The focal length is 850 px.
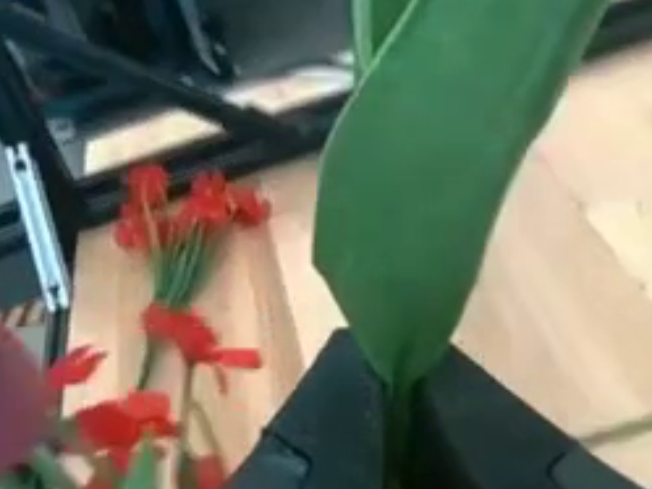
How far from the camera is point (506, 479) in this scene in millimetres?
68

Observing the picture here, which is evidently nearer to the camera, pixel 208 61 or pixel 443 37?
pixel 443 37

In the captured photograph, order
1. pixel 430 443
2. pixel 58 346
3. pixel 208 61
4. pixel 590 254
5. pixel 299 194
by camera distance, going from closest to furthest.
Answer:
pixel 430 443 → pixel 590 254 → pixel 58 346 → pixel 299 194 → pixel 208 61

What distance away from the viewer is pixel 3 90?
28.29 inches

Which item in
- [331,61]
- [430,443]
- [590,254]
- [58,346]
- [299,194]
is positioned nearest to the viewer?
[430,443]

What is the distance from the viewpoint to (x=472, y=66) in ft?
0.289

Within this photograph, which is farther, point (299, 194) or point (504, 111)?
point (299, 194)

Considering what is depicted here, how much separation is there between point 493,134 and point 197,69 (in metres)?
2.951

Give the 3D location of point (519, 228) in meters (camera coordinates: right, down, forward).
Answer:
(0.149, -0.013, 0.654)

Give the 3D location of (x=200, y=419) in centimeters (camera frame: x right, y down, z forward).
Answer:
(-8.6, 12.0, 58.5)

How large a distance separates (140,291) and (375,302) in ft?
2.116

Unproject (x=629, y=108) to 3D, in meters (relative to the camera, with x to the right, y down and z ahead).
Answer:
(0.266, -0.120, 0.740)

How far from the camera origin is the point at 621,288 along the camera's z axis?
1.895 ft

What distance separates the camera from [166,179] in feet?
2.586

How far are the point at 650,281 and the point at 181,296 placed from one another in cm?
35.4

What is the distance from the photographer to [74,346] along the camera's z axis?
682 millimetres

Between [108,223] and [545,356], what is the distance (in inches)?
17.78

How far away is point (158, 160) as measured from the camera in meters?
0.838

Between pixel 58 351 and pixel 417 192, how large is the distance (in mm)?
642

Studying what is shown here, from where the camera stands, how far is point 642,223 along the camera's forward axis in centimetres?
62.0

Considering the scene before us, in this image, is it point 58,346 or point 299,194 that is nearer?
point 58,346

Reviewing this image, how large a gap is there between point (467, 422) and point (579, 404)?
0.463 m

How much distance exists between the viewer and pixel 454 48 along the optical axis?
0.088 metres
